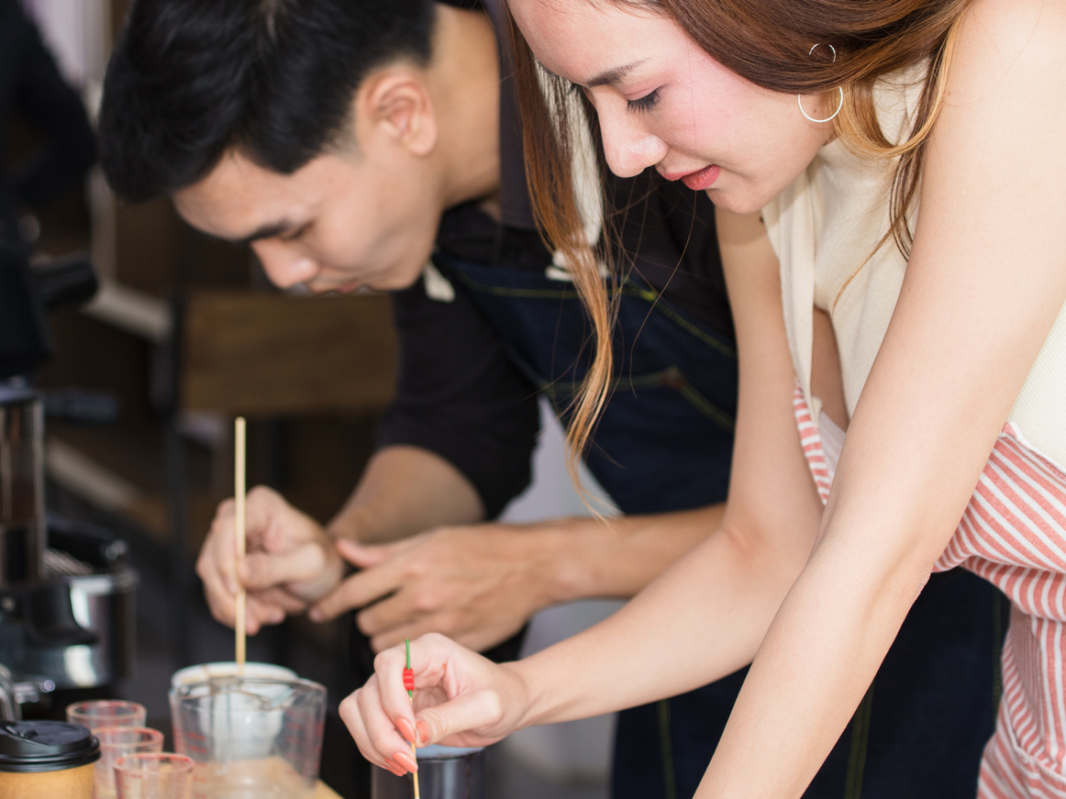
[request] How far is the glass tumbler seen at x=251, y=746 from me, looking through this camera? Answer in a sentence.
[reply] That's 4.8 ft.
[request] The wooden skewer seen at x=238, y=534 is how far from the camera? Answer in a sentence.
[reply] The wooden skewer seen at x=238, y=534 sits about 5.2 ft away.
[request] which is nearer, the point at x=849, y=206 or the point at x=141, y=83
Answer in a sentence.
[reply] The point at x=849, y=206 is in front.
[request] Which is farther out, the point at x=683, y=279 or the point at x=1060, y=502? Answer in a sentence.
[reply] The point at x=683, y=279 is the farther one.
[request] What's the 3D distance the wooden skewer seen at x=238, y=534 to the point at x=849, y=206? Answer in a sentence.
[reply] The distance is about 1.5 ft.
